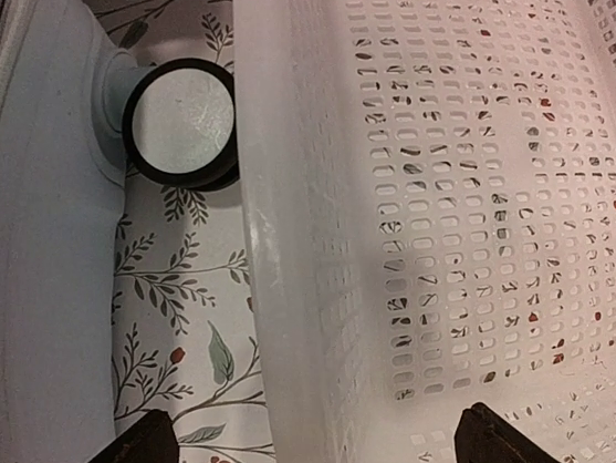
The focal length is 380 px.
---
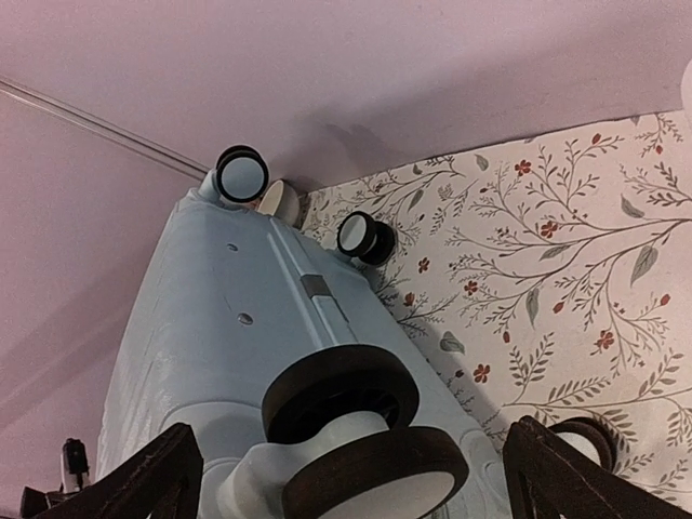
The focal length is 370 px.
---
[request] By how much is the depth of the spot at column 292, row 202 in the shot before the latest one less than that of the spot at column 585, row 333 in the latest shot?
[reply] 13.4 centimetres
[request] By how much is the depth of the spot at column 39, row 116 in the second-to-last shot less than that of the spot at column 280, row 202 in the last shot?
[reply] 56.2 centimetres
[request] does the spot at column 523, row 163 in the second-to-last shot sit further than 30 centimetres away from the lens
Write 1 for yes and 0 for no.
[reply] 0
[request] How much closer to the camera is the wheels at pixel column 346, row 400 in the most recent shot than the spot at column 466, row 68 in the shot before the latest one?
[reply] 8.7 centimetres
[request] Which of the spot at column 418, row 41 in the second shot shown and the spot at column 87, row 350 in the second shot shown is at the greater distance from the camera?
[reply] the spot at column 87, row 350 in the second shot shown
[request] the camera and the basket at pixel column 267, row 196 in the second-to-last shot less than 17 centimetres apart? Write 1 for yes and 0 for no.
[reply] 1
